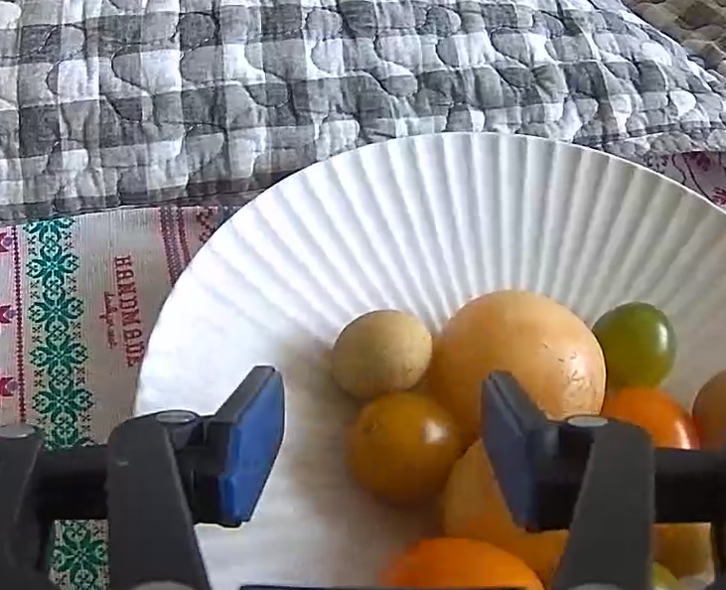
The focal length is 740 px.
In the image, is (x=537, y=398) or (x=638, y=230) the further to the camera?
(x=638, y=230)

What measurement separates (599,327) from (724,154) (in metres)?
0.146

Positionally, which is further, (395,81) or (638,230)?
(395,81)

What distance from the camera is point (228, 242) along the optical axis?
0.213 m

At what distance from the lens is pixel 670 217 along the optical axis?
241 millimetres

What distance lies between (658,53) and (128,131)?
0.751ft

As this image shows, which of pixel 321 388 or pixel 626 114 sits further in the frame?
pixel 626 114

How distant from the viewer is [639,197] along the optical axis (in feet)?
0.804

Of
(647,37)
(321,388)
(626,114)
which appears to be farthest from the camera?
(647,37)

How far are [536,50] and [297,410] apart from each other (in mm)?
179

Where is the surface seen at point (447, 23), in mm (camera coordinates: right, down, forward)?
(34, -108, 280)

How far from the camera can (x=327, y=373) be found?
21.2 cm

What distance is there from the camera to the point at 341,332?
0.220 m

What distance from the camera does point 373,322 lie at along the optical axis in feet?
0.657

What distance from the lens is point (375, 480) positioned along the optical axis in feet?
0.609

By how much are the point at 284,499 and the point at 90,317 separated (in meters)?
0.097

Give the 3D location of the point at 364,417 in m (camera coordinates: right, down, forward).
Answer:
(0.000, 0.031, 0.188)

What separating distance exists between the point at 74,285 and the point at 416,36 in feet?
0.519

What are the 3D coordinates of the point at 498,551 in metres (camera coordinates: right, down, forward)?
(0.029, 0.057, 0.154)

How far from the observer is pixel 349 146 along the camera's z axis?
26.5 cm

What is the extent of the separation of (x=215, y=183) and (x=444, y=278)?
88 mm

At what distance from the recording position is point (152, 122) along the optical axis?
25.1 centimetres

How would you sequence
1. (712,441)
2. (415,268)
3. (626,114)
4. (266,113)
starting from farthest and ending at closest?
(626,114)
(266,113)
(415,268)
(712,441)
